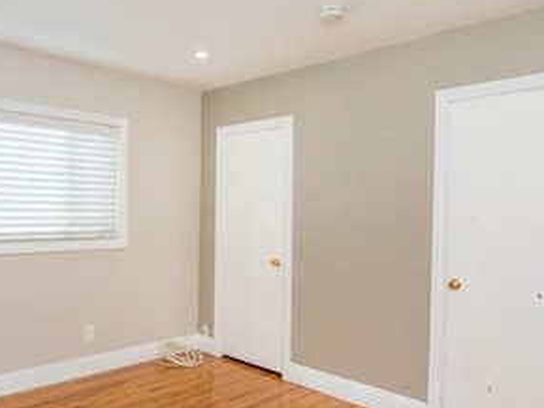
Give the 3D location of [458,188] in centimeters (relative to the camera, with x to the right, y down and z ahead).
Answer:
(113, -9, 328)

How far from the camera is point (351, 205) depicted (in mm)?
3755

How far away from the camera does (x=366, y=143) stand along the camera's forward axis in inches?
145

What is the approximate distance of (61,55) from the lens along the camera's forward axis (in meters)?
3.55

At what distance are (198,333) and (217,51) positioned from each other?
8.75 feet

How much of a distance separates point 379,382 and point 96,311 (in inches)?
88.7

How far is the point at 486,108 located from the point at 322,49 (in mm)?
1151

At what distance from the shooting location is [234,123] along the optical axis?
4511 millimetres

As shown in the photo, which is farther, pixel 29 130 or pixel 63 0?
pixel 29 130

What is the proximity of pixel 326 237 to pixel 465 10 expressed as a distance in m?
1.75

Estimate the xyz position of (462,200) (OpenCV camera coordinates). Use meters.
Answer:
(1.14, -0.02, 3.27)

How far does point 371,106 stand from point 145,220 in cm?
213

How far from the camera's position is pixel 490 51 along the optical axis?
3.18 metres

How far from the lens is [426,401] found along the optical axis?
3.34 meters

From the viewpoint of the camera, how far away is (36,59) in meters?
3.51

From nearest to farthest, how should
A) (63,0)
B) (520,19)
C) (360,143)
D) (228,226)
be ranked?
(63,0), (520,19), (360,143), (228,226)

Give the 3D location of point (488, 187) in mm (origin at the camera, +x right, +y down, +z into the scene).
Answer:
(1258, -99, 3177)

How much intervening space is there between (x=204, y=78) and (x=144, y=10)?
1.52 m

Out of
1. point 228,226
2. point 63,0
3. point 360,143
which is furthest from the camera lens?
point 228,226

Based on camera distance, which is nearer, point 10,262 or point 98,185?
point 10,262

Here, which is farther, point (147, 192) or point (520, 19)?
point (147, 192)

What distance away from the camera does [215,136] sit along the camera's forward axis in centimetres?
464

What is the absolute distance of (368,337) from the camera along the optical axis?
3.63 m
